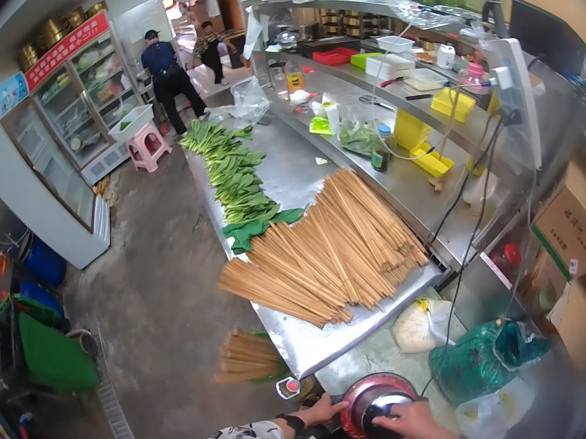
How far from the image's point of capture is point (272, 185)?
1100mm

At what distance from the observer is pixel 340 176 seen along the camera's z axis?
3.049 feet

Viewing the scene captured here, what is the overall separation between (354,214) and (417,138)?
428 mm

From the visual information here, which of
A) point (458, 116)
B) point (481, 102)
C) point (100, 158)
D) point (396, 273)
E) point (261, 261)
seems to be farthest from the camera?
point (100, 158)

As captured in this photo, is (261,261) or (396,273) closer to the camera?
(396,273)

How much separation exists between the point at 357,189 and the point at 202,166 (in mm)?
826

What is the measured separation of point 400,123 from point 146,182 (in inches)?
98.87

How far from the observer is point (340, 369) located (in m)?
0.702

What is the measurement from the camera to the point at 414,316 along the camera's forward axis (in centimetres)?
68.4

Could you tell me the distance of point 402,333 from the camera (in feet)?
2.254

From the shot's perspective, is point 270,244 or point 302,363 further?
point 270,244

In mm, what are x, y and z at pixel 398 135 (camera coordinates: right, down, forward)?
(438, -355, 904)

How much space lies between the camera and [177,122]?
8.942 ft

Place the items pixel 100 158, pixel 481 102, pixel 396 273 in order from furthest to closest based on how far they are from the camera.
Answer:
pixel 100 158 > pixel 481 102 > pixel 396 273

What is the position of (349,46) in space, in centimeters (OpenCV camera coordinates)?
(26.6, -85.7, 95.0)

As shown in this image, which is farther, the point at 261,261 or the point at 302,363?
the point at 261,261

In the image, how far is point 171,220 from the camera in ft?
6.342

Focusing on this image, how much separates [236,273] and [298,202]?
1.275 feet

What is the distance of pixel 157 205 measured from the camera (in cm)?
205.0

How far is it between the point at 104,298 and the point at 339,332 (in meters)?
2.009

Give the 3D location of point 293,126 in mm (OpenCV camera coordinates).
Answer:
(2, -526, 1303)

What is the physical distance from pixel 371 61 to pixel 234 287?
37.71 inches

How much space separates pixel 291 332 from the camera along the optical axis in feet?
2.274
